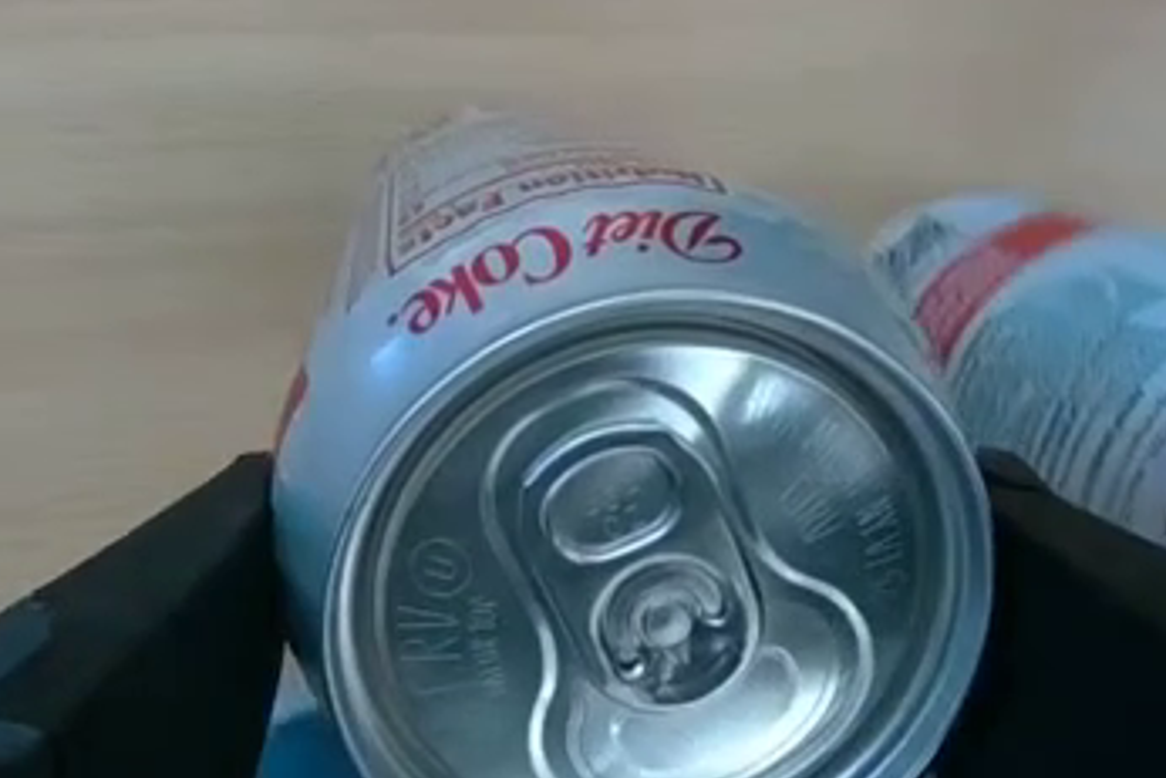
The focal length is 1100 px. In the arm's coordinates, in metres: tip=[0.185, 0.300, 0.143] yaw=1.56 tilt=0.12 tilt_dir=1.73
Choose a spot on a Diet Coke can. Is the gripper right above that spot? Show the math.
Diet Coke can: at (618, 574)
Spot straight below the gripper: (626, 519)
Error right in the image ≈ -0.006 m
Error up in the image ≈ 0.009 m (measured in the arm's xy plane; from this camera angle, the point appears below the landing spot)
Image right, in the arm's axes = (cos(yaw), sin(yaw)) = (cos(1.56), sin(1.56)) = (0.011, 1.000)
Image up, in the arm's axes = (-sin(yaw), cos(yaw)) = (-1.000, 0.011)
Move = error right × image right + error up × image up = -0.006 × (0.011, 1.000) + 0.009 × (-1.000, 0.011) = (-0.009, -0.006) m
Target = tip + move = (0.185, 0.300) + (-0.009, -0.006) = (0.176, 0.294) m
Distance to move = √((-0.009)² + (-0.006)²) = 0.011 m
Lined up (within 0.02 m)? 0.011 < 0.02, so yes
